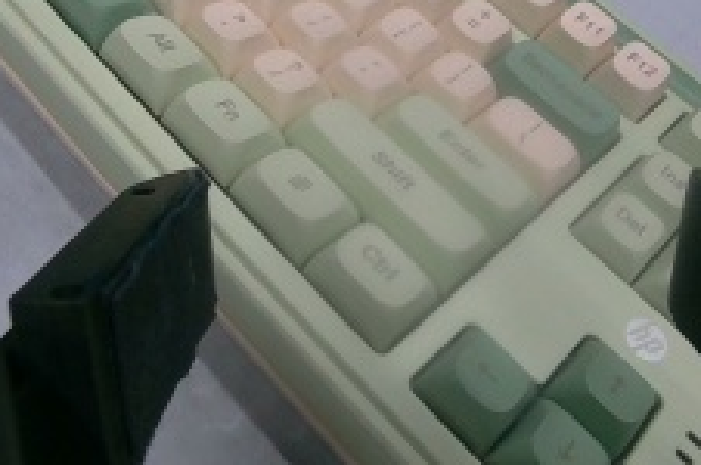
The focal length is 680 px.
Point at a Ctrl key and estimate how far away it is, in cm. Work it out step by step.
Location: (379, 292)
Edges: (337, 243), (412, 326)
Apparent size = √((412 − 337)² + (326 − 243)²) = 112 px
True size ≈ 2.2 cm
Distance from the camera = focal length × true size ÷ apparent size = 680 × 2.2 ÷ 112 = 13.4 cm
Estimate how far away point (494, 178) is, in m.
0.154
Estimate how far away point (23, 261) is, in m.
0.141
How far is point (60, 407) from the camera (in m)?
0.067
